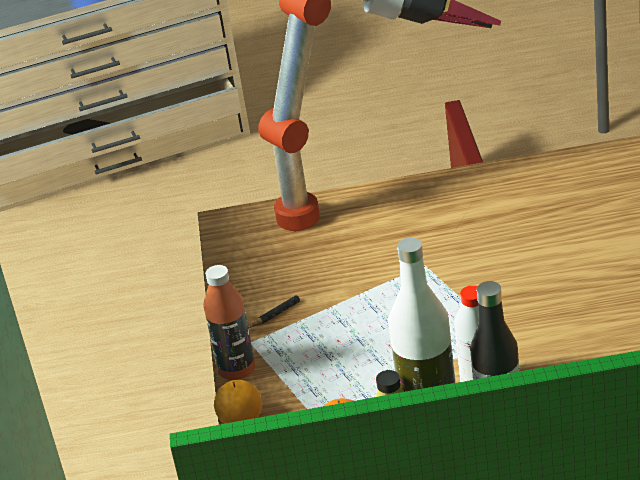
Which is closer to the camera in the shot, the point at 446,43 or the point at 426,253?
the point at 426,253

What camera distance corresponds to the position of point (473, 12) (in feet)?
8.628

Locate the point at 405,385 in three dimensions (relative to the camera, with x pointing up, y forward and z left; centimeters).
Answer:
(-18.5, 204.5, -10.9)

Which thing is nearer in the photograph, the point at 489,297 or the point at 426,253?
the point at 489,297

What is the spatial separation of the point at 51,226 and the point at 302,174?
1.605m

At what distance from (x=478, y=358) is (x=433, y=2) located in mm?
783

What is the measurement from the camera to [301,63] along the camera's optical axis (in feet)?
7.868

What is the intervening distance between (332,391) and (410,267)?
1.061 ft

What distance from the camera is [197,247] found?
12.511 feet

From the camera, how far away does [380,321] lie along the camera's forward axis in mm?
2319

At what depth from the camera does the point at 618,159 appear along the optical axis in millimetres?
2574

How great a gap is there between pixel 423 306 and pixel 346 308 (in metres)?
0.385

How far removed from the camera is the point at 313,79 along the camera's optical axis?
438.4cm

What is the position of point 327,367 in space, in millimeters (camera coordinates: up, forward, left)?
(-179, 2251, -10)

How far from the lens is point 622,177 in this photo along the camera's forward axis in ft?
8.308

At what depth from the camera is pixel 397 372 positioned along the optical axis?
2047 mm

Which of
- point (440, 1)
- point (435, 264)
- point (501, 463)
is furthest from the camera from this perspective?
point (440, 1)
